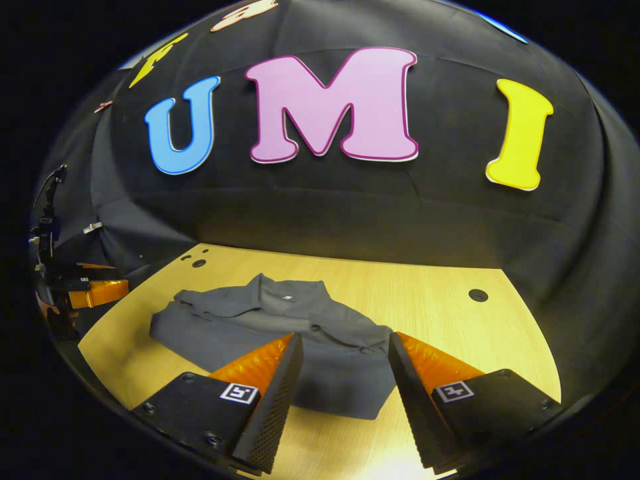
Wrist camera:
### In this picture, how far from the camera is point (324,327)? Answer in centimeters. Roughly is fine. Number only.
37

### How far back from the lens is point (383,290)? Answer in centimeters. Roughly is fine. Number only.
45

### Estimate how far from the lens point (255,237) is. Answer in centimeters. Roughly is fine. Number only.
62

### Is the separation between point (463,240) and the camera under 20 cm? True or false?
False

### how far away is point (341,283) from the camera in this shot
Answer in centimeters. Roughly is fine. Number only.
49

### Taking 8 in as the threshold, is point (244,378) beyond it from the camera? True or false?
False

